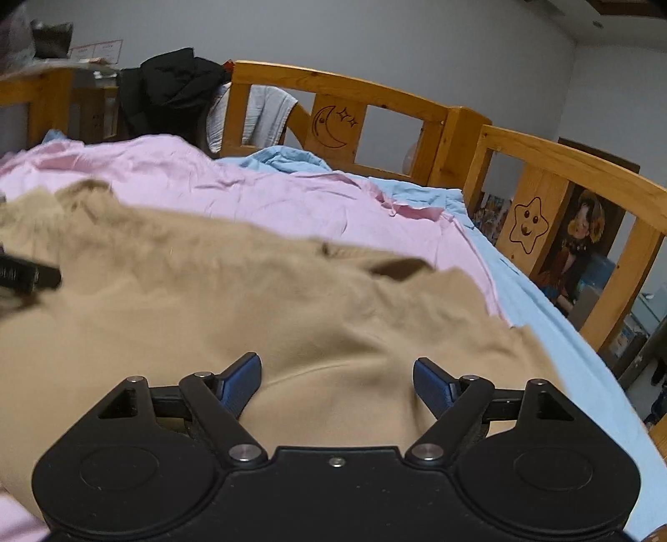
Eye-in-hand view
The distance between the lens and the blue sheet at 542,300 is 38 centimetres.
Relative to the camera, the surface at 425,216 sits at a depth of 53 centimetres.
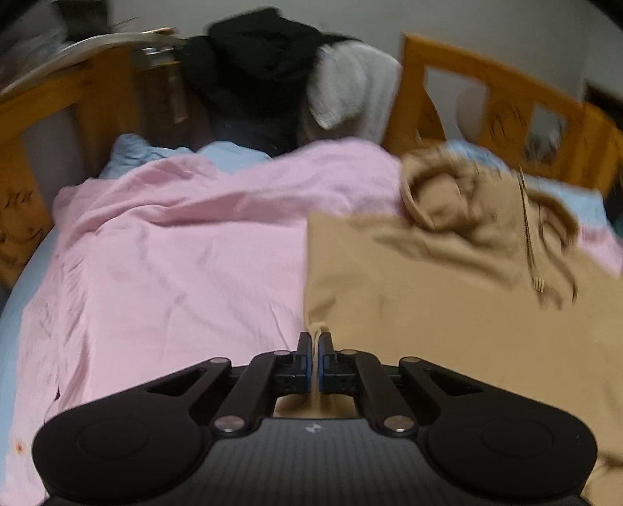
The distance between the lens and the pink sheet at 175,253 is 24 centimetres.
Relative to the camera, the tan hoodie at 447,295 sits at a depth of 24 centimetres.
